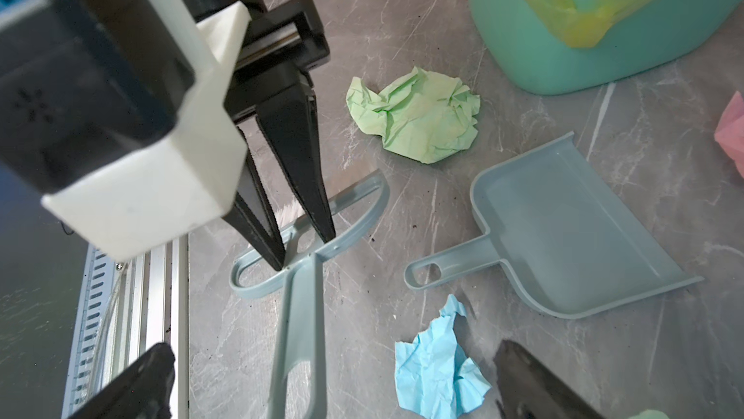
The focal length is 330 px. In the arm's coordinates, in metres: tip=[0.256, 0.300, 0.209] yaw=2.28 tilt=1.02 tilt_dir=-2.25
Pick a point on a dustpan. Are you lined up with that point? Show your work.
Dustpan: at (580, 259)
Going straight down, the gripper lands at: (399, 366)
Offset right in the image ~ 0.147 m
Offset up in the image ~ 0.067 m
Image right, in the arm's axes = (cos(yaw), sin(yaw)) = (cos(2.28), sin(2.28)) = (-0.651, 0.759)
Image up, in the arm's axes = (-sin(yaw), cos(yaw)) = (-0.759, -0.651)
Move = offset right * image right + offset up * image up = 0.147 * (-0.651, 0.759) + 0.067 * (-0.759, -0.651) = (-0.147, 0.068) m
Goal = tip + move = (0.256, 0.300) + (-0.147, 0.068) = (0.109, 0.368) m
Length of the move = sqrt((-0.147)**2 + 0.068**2) = 0.162 m
Lined up (within 0.02 m)? 0.162 >= 0.02, so no
